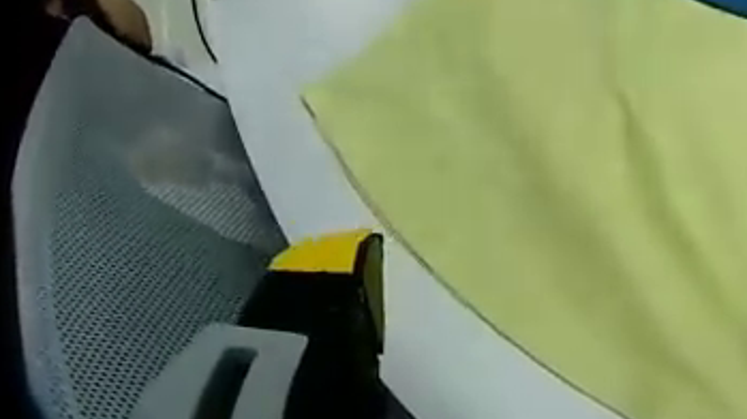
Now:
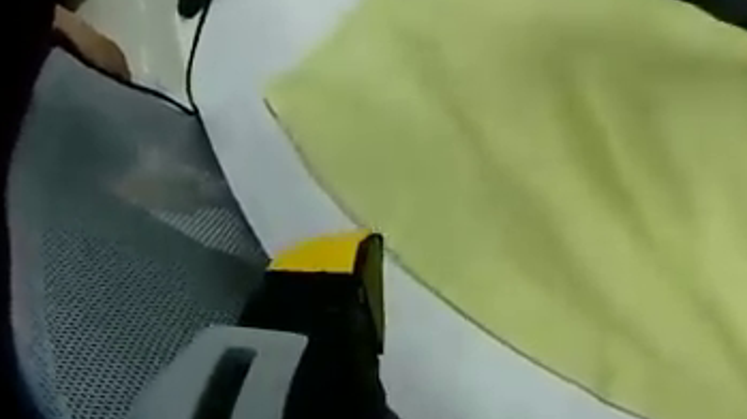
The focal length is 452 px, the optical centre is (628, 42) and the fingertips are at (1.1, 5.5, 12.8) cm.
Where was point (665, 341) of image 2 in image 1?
[704, 373]
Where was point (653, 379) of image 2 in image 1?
[689, 408]
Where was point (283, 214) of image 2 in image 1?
[310, 215]
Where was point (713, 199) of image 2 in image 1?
out of view
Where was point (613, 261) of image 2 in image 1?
[658, 293]
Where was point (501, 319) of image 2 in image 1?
[542, 344]
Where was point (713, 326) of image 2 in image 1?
out of view
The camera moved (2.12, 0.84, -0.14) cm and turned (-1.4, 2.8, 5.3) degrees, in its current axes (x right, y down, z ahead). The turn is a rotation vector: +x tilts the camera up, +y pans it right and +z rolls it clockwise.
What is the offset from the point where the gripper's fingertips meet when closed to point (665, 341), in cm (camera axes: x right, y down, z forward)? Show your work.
Match in image 1: (704, 373)
Lens distortion: too large to triangulate
Depth by eye ≈ 15.0 cm
Right of the camera ≈ 1.4 cm
Down from the camera ≈ 11.8 cm
Offset = (right, down, depth) − fingertips = (1.4, 11.8, 15.0) − (1.1, 5.5, 12.8) = (0.3, 6.3, 2.2) cm
Between the fingers? no
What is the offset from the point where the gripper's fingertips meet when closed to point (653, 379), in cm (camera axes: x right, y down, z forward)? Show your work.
Match in image 1: (689, 408)
Lens distortion: too large to triangulate
Depth by eye ≈ 13.9 cm
Right of the camera ≈ 1.0 cm
Down from the camera ≈ 13.0 cm
Offset = (right, down, depth) − fingertips = (1.0, 13.0, 13.9) − (1.1, 5.5, 12.8) = (-0.1, 7.5, 1.1) cm
Between the fingers? no
